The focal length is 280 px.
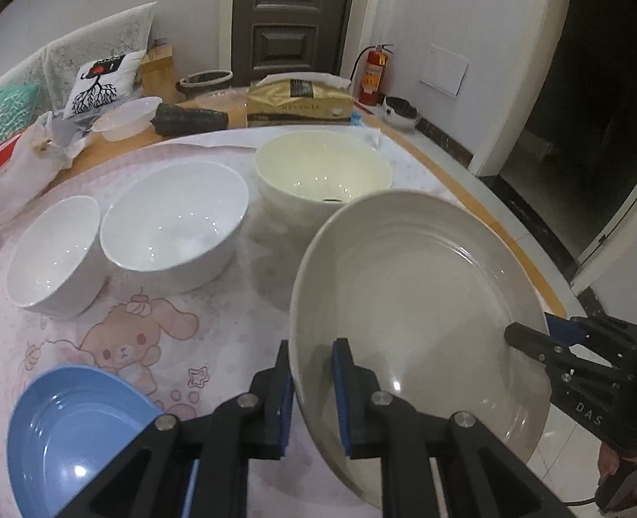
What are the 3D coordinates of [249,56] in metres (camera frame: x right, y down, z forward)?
(-0.472, -1.429, 1.484)

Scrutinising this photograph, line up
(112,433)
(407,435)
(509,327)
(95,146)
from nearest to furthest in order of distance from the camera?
(407,435)
(112,433)
(509,327)
(95,146)

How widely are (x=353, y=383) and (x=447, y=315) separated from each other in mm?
116

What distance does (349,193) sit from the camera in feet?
0.91

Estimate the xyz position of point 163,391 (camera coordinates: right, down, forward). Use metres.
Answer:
(-0.108, 0.090, 0.151)

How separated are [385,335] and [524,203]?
1.73 metres

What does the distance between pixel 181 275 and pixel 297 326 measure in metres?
0.10

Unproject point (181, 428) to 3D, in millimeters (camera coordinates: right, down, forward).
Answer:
(-40, 49, 61)

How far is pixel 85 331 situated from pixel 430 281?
279 mm

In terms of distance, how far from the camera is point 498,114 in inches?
41.91

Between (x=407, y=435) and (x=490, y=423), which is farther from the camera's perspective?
(x=490, y=423)

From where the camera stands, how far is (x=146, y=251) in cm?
20.3

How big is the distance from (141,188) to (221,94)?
405 mm

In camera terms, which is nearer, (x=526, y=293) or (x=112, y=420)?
(x=112, y=420)

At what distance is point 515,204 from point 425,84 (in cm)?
93.3

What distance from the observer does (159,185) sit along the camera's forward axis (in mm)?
206

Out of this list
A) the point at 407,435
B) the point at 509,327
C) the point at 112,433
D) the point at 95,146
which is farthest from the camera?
the point at 95,146

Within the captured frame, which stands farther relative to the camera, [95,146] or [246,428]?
[95,146]

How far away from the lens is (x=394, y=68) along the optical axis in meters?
1.55

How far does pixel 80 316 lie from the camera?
17.0 cm

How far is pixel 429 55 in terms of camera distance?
125.6 centimetres

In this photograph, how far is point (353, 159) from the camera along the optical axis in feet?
0.86

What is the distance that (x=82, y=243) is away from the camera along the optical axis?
7.75 inches
